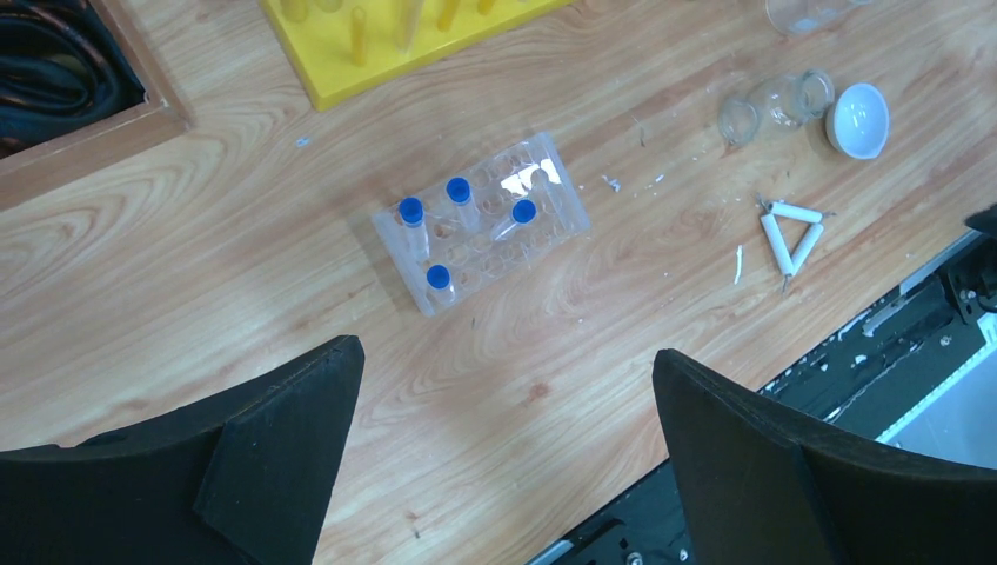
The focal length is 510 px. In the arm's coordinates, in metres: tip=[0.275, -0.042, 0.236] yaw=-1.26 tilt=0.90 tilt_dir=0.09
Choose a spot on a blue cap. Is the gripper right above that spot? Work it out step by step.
Blue cap: at (437, 276)
Where the gripper would land: (426, 311)
Error right in the picture ≈ -0.003 m
Error up in the picture ≈ 0.024 m
Picture right, in the arm's axes = (cos(yaw), sin(yaw)) = (cos(-1.26), sin(-1.26)) = (0.306, -0.952)
Picture up, in the arm's axes = (-sin(yaw), cos(yaw)) = (0.952, 0.306)
Move = error right × picture right + error up × picture up = -0.003 × (0.306, -0.952) + 0.024 × (0.952, 0.306) = (0.022, 0.010) m
Target = tip + move = (0.275, -0.042) + (0.022, 0.010) = (0.297, -0.032) m
Distance to move = √(0.022² + 0.010²) = 0.024 m
Lined up (within 0.02 m)? 0.024 ≥ 0.02, so no
